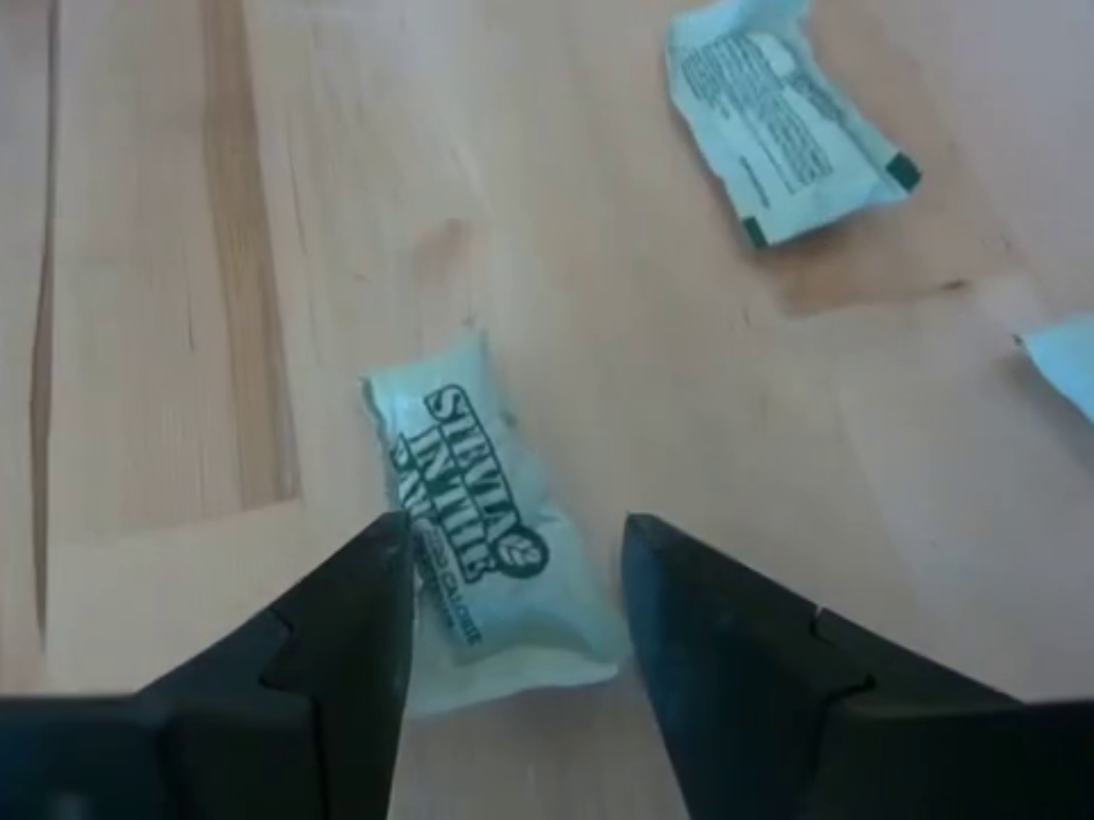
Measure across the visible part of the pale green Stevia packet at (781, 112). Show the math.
Actual size ≈ 2.6 cm
Opposite edges: (705, 154), (831, 85)
Size in pixels = √((831 − 705)² + (154 − 85)²) = 144 px
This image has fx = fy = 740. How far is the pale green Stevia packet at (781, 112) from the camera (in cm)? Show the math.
Distance = focal length × actual size / size in pixels = 740 × 2.6 / 144 = 13.4 cm
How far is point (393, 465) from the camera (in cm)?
11.6
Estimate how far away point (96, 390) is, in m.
0.132
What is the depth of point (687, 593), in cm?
8.2
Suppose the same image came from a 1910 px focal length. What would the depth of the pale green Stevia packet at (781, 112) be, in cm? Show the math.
Distance = focal length × actual size / size in pixels = 1910 × 2.6 / 144 = 34.5 cm
